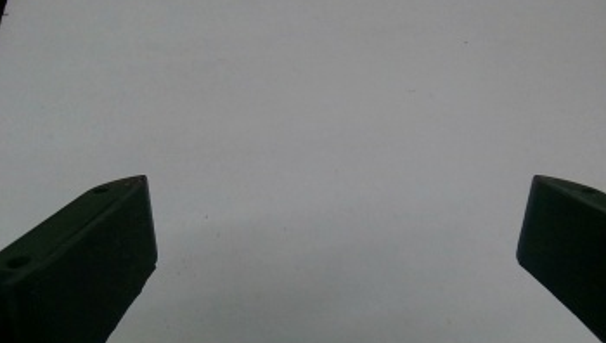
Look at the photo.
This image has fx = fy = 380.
Prompt: Find the real distance, not the image one, between the surface at (x=532, y=330) and the surface at (x=438, y=241).
Response: Around 5.1 cm.

Prompt: how far away is the surface at (x=383, y=236) from the surface at (x=549, y=326)
Response: Around 7.8 cm.

Prompt: I want to know how far the surface at (x=219, y=324) is from the camera.
Response: Around 13.9 cm.

Prompt: Which one is more distant from the lens: the surface at (x=549, y=326) or the surface at (x=504, y=18)?
Response: The surface at (x=504, y=18).

Prompt: What's the as-the-crow-flies distance from the surface at (x=504, y=18) to the surface at (x=219, y=324)?
Response: Around 31.8 cm.

Prompt: Which object, the surface at (x=274, y=84) or the surface at (x=383, y=236), has more distance to the camera?
Response: The surface at (x=274, y=84).

